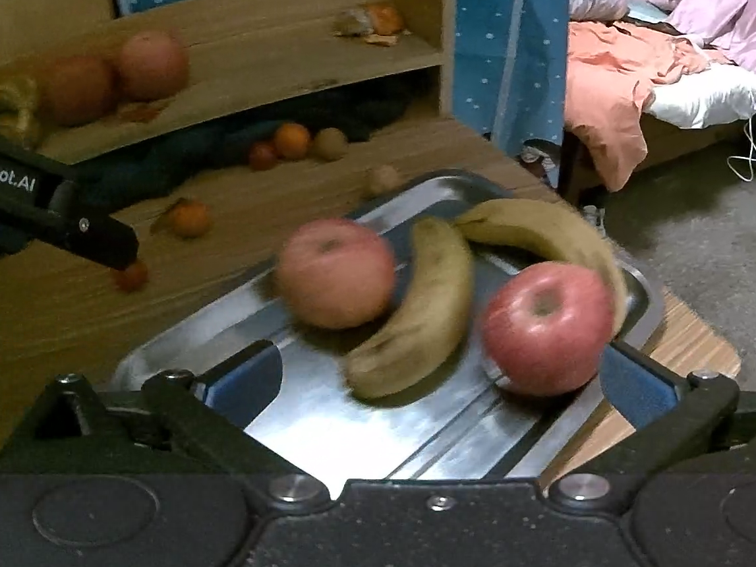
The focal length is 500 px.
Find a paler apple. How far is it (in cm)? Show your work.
Position in the image: (335, 272)
Edge pixels: (278, 257), (393, 292)
Apparent size = √((393 - 278)² + (292 - 257)²) = 120 px
Real size ≈ 6.7 cm
Depth = focal length · real size / apparent size = 500 · 6.7 / 120 = 27.9 cm
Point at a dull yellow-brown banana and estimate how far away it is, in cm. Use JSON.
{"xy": [418, 320], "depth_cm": 25.4}
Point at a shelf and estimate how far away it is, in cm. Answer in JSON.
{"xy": [276, 50], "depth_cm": 45.4}
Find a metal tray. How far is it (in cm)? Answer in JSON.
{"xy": [304, 421], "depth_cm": 23.8}
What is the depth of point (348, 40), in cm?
47.4
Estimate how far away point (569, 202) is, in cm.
140.0
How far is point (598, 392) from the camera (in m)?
0.235
